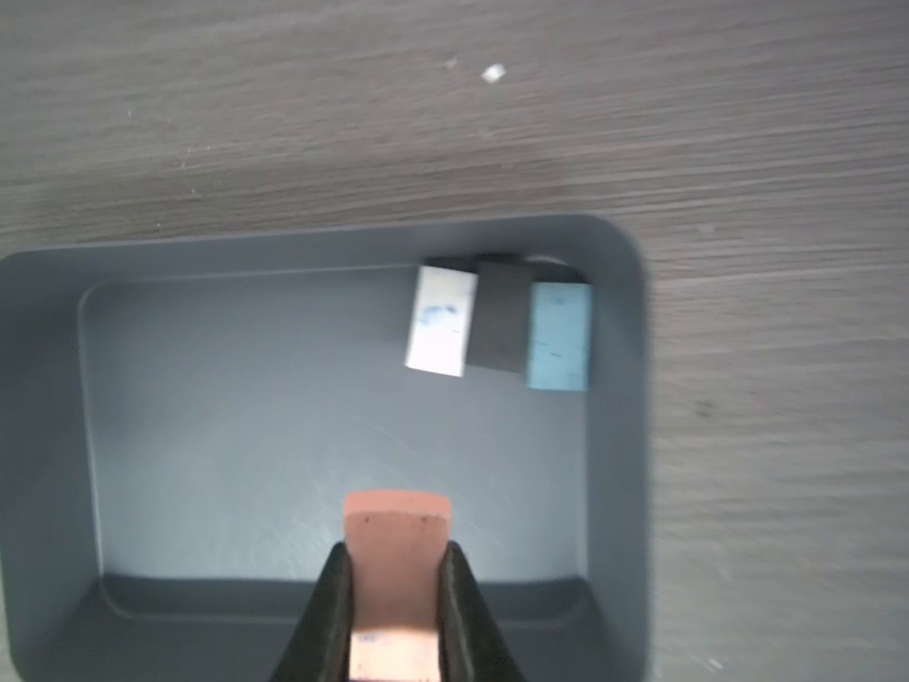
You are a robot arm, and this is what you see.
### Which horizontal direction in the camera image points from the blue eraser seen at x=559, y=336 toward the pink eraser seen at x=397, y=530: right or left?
left

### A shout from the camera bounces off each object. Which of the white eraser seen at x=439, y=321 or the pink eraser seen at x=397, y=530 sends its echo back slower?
the white eraser

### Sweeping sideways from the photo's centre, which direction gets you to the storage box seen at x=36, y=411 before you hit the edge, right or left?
left

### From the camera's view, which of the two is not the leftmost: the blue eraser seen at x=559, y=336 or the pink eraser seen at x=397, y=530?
the blue eraser

